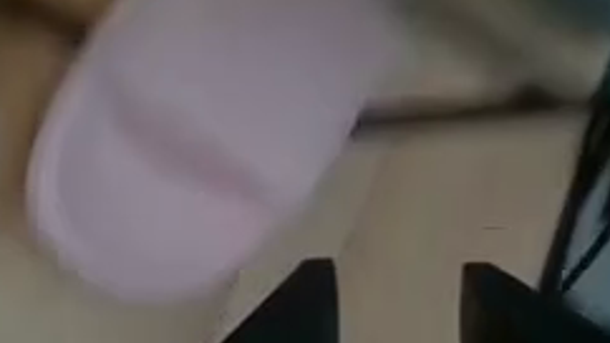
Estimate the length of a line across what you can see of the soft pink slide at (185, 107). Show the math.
Physical size ≈ 9.5 cm
Opposite edges: (89, 46), (312, 188)
Size in pixels = √((312 - 89)² + (188 - 46)²) = 264 px
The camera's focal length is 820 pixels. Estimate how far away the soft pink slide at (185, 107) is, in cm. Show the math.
Distance = focal length × physical size / size in pixels = 820 × 9.5 / 264 = 29.5 cm
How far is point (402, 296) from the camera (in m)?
0.416
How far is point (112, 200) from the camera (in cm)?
29.0
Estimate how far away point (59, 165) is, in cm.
27.9
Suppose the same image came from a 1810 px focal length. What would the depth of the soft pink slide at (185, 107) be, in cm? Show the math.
Distance = focal length × physical size / size in pixels = 1810 × 9.5 / 264 = 65.1 cm
